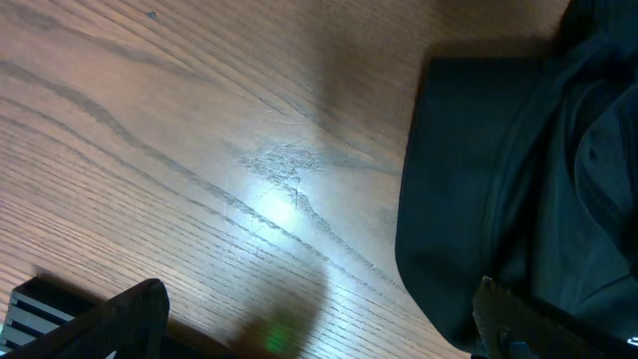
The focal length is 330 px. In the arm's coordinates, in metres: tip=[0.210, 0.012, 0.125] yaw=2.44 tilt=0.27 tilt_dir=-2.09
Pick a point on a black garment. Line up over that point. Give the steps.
Black garment: at (519, 202)
Spot straight below the gripper: (330, 190)
Gap right in the picture: about 0.132 m
Gap up in the picture: about -0.005 m
Picture right, in the arm's axes = (cos(yaw), sin(yaw)) = (cos(2.44), sin(2.44)) = (-0.764, 0.645)
Picture up, in the arm's axes = (-sin(yaw), cos(yaw)) = (-0.645, -0.764)
Move = gap right * picture right + gap up * picture up = 0.132 * (-0.764, 0.645) + (-0.005) * (-0.645, -0.764) = (-0.098, 0.089) m
Target = tip + move = (0.210, 0.012) + (-0.098, 0.089) = (0.112, 0.101) m
Length of the move = sqrt((-0.098)^2 + 0.089^2) = 0.132 m
Lined up to begin with (within 0.02 m)? 0.132 >= 0.02, so no
